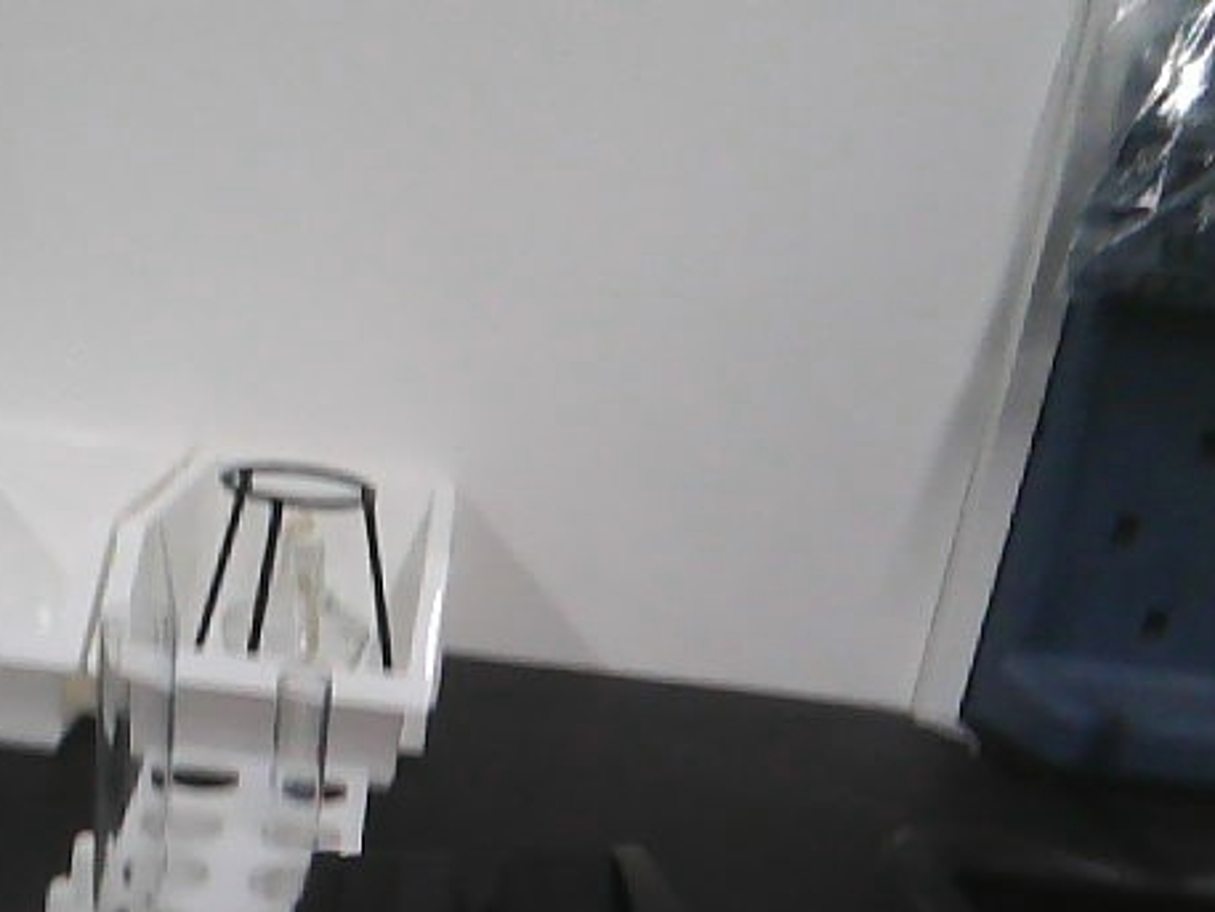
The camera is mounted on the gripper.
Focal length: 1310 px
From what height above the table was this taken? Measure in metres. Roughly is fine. approx. 0.28 m
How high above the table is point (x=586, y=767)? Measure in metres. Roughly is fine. approx. 0.00 m
